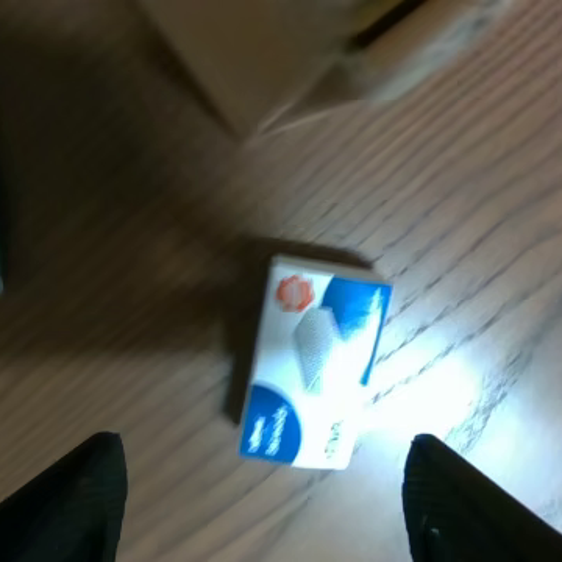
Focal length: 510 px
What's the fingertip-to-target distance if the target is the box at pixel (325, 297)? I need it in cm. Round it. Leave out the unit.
4

